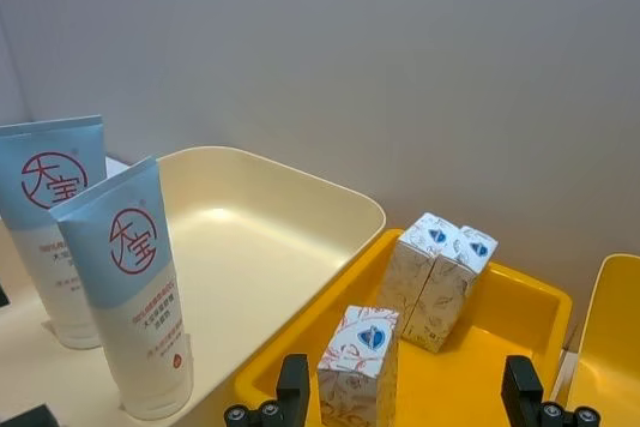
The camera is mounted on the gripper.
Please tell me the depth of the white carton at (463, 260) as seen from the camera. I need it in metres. 0.367
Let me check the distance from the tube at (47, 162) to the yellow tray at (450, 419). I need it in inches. 13.2
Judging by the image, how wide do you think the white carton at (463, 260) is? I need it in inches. 1.4
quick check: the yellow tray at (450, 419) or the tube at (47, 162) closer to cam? tube
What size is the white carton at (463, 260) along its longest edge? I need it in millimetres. 113
